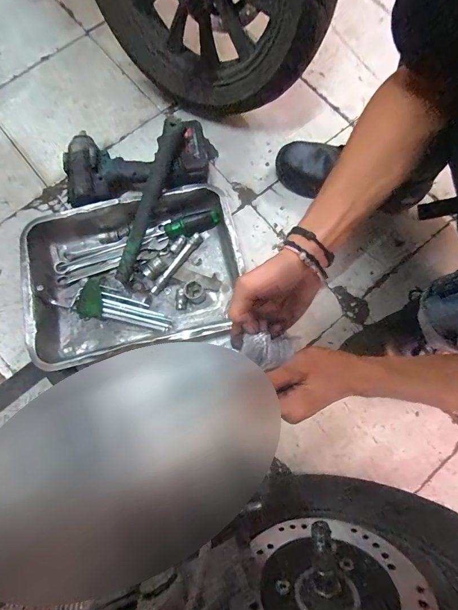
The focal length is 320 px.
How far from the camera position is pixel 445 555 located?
351 mm

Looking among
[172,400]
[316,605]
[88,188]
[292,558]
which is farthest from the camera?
[88,188]

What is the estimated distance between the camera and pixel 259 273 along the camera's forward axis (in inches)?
13.10

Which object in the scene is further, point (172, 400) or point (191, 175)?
point (191, 175)

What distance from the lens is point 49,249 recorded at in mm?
609

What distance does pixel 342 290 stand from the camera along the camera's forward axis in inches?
24.55

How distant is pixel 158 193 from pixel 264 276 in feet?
1.204

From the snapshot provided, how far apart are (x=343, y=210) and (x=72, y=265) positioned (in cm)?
51.3

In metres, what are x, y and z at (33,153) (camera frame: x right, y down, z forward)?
(-0.434, -0.336, 0.699)

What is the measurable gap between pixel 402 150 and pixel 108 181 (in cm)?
50.2

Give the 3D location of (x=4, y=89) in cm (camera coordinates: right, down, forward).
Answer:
(-52.0, -49.9, 73.2)

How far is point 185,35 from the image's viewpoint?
2.006 feet

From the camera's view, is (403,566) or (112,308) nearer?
(403,566)

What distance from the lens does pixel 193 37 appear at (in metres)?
0.619

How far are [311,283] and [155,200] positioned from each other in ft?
1.260

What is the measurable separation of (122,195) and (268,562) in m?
0.597

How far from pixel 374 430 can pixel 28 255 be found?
2.280ft

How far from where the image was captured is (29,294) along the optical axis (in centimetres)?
55.5

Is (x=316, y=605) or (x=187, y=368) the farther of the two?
(x=187, y=368)

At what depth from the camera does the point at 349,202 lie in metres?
0.351

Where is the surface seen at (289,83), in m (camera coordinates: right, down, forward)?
(0.112, -0.408, 0.580)

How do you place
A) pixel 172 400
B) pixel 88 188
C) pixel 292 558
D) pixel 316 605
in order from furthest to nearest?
1. pixel 88 188
2. pixel 172 400
3. pixel 292 558
4. pixel 316 605

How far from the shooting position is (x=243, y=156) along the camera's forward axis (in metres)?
0.688
